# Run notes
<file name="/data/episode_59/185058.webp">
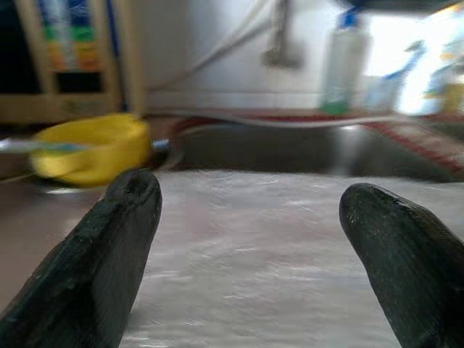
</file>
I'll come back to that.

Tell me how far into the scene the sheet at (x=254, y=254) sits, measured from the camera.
20.3 cm.
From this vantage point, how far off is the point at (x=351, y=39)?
57.4 cm.
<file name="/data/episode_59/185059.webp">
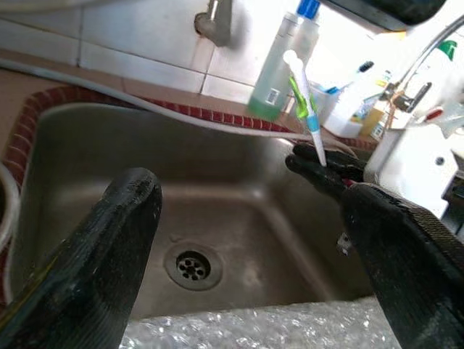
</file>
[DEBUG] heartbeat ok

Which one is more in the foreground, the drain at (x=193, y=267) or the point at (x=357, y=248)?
The point at (x=357, y=248).
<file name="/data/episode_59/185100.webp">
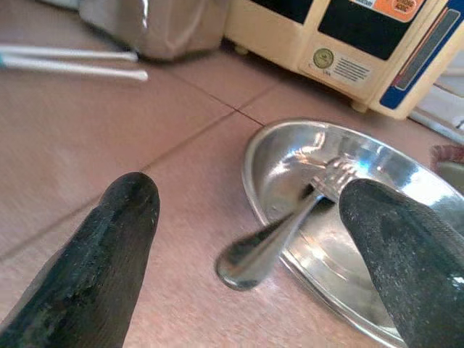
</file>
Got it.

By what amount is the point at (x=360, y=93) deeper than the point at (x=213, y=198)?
12.2 cm.
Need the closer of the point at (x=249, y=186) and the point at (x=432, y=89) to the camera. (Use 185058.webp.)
The point at (x=249, y=186).
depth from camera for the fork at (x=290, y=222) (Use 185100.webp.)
14.3 cm.
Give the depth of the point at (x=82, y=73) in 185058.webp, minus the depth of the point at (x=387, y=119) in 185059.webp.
-26.5 cm.
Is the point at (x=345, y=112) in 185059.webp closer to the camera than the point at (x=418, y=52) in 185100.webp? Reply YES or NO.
NO.
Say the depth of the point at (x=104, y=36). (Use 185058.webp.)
41.5 cm.
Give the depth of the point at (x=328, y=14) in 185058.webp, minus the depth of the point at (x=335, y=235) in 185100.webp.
42.9 cm.
